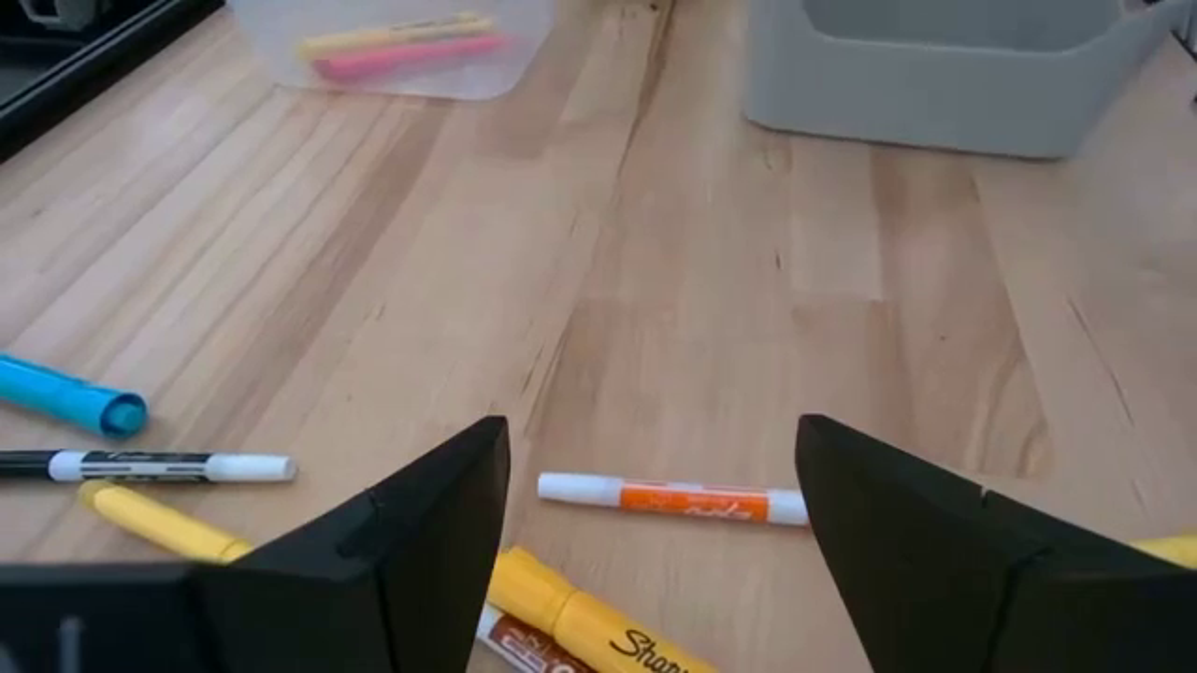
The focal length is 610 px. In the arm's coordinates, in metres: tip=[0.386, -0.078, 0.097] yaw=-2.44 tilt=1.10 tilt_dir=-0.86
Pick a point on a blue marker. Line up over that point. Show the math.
Blue marker: at (68, 395)
Spot straight below the gripper: (648, 630)
Offset right in the picture ≈ -0.220 m
Offset up in the picture ≈ 0.082 m
Picture right, in the arm's axes = (cos(yaw), sin(yaw)) = (cos(-2.44), sin(-2.44)) = (-0.764, -0.645)
Picture up, in the arm's axes = (-sin(yaw), cos(yaw)) = (0.645, -0.764)
Move = offset right * picture right + offset up * picture up = -0.220 * (-0.764, -0.645) + 0.082 * (0.645, -0.764) = (0.221, 0.079) m
Goal = tip + move = (0.386, -0.078) + (0.221, 0.079) = (0.607, 0.001) m
Length of the move = sqrt(0.221^2 + 0.079^2) = 0.235 m
Lined up before moving (within 0.02 m)? 0.235 >= 0.02, so no
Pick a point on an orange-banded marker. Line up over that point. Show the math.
Orange-banded marker: at (677, 500)
Spot straight below the gripper: (648, 630)
Offset right in the picture ≈ 0.012 m
Offset up in the picture ≈ 0.039 m
Picture right, in the arm's axes = (cos(yaw), sin(yaw)) = (cos(-2.44), sin(-2.44)) = (-0.764, -0.645)
Picture up, in the arm's axes = (-sin(yaw), cos(yaw)) = (0.645, -0.764)
Move = offset right * picture right + offset up * picture up = 0.012 * (-0.764, -0.645) + 0.039 * (0.645, -0.764) = (0.016, -0.038) m
Goal = tip + move = (0.386, -0.078) + (0.016, -0.038) = (0.402, -0.116) m
Length of the move = sqrt(0.016^2 + (-0.038)^2) = 0.041 m
Lined up before moving (within 0.02 m)? 0.041 >= 0.02, so no
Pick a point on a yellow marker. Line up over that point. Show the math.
Yellow marker: at (560, 617)
Spot straight below the gripper: (648, 630)
Offset right in the picture ≈ -0.025 m
Offset up in the picture ≈ -0.001 m
Picture right, in the arm's axes = (cos(yaw), sin(yaw)) = (cos(-2.44), sin(-2.44)) = (-0.764, -0.645)
Picture up, in the arm's axes = (-sin(yaw), cos(yaw)) = (0.645, -0.764)
Move = offset right * picture right + offset up * picture up = -0.025 * (-0.764, -0.645) + (-0.001) * (0.645, -0.764) = (0.018, 0.017) m
Goal = tip + move = (0.386, -0.078) + (0.018, 0.017) = (0.404, -0.061) m
Length of the move = sqrt(0.018^2 + 0.017^2) = 0.025 m
Lined up before moving (within 0.02 m)? 0.025 >= 0.02, so no
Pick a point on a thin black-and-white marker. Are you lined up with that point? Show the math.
Thin black-and-white marker: at (152, 466)
Spot straight below the gripper: (648, 630)
Offset right in the picture ≈ -0.177 m
Offset up in the picture ≈ 0.055 m
Picture right, in the arm's axes = (cos(yaw), sin(yaw)) = (cos(-2.44), sin(-2.44)) = (-0.764, -0.645)
Picture up, in the arm's axes = (-sin(yaw), cos(yaw)) = (0.645, -0.764)
Move = offset right * picture right + offset up * picture up = -0.177 * (-0.764, -0.645) + 0.055 * (0.645, -0.764) = (0.171, 0.072) m
Goal = tip + move = (0.386, -0.078) + (0.171, 0.072) = (0.557, -0.006) m
Length of the move = sqrt(0.171^2 + 0.072^2) = 0.186 m
Lined up (within 0.02 m)? 0.186 >= 0.02, so no
